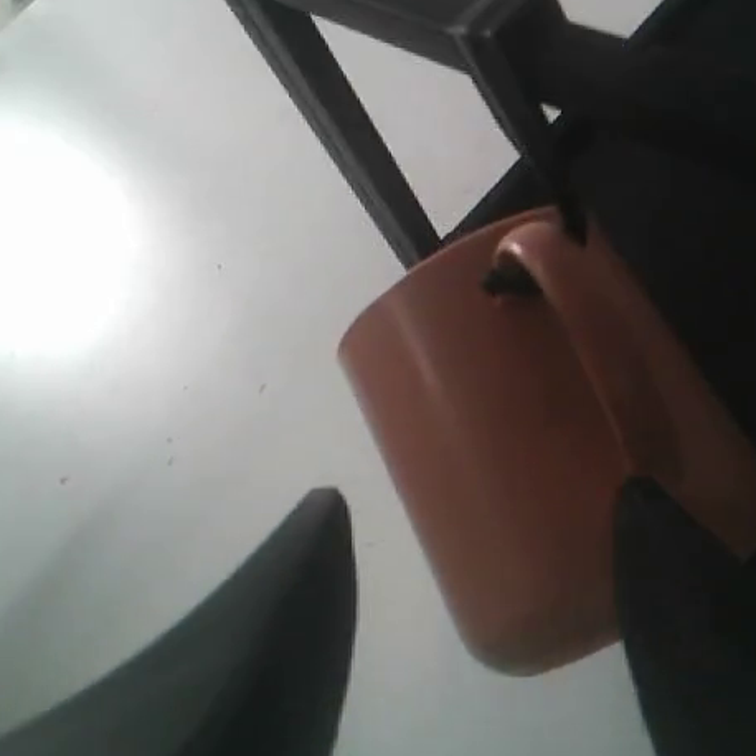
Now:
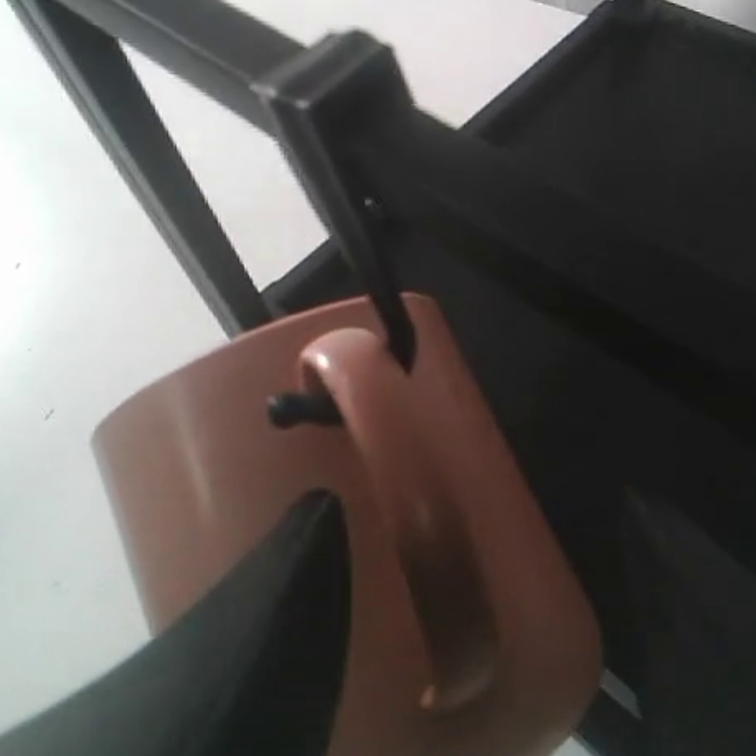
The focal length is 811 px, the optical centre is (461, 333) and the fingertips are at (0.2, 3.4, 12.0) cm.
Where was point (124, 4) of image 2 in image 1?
out of view
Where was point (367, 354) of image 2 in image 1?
[550, 236]
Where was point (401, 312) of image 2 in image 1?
[575, 201]
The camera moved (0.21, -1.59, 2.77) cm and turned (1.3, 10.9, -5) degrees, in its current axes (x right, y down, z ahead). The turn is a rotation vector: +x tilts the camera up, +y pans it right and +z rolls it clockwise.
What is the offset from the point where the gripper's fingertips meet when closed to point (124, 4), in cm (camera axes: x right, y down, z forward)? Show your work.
Same point in image 1: out of view, so can't triangulate
Estimated depth ≈ 10.9 cm
Right of the camera = (x − centre x) × depth / focal length = (124 − 461) × 10.9 / 811 = -4.5 cm
Down from the camera = (y − centre y) × depth / focal length = (4 − 333) × 10.9 / 811 = -4.4 cm
Offset = (right, down, depth) − fingertips = (-4.5, -4.4, 10.9) − (0.2, 3.4, 12.0) = (-4.7, -7.8, -1.1) cm
Between the fingers? no
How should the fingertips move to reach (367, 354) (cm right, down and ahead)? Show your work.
Same point in image 1: (550, 236)
Lens distortion: small
Without the rotation = (550, 236) rotated by (-1.3, -10.9, 5) degrees = (403, 256)
Disparity in y = 256 − 354 = -98 px
Pixels from centre = 256 − 333 = -77 px
Depth = (focal length × move down − pixels from centre × move ahead) / disparity = (811 × (-1.59) − (-77) × 2.77) / (-98) = (-1289.49 − (-213.29)) / (-98) = -1076.2 / (-98) = 11.0 cm
Right of the camera = (x − centre x) × depth / focal length = (367 − 461) × 11.0 / 811 = -1.3 cm
Down from the camera = (y − centre y) × depth / focal length = (354 − 333) × 11.0 / 811 = 0.3 cm
Offset = (right, down, depth) − fingertips = (-1.3, 0.3, 11.0) − (0.2, 3.4, 12.0) = (-1.5, -3.1, -1.0) cm
Between the fingers? no
